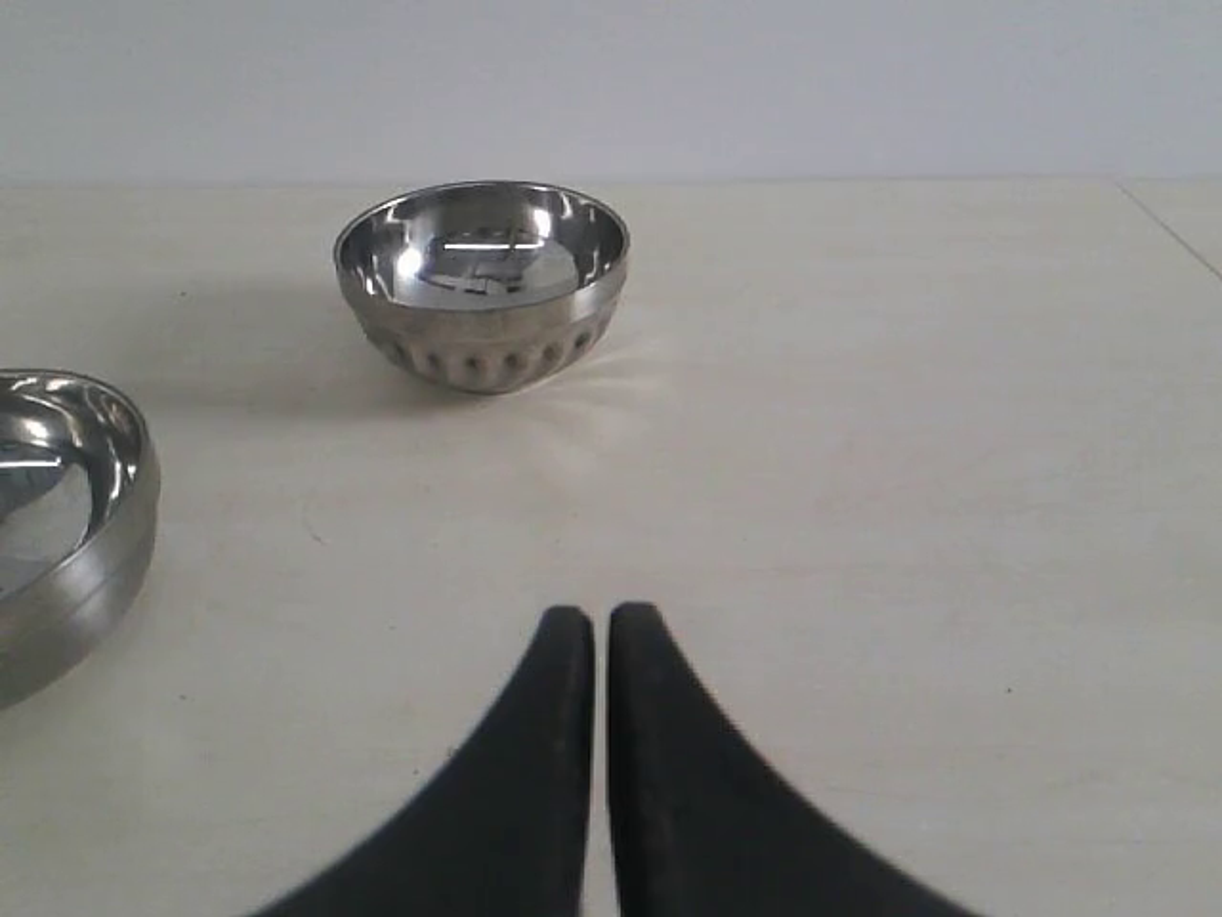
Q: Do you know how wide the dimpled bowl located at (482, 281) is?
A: Around 12.5 cm, I'd say.
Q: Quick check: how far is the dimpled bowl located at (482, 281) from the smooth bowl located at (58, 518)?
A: Just about 20.9 cm.
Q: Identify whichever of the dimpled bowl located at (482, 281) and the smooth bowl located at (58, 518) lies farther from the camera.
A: The dimpled bowl, it's more distant.
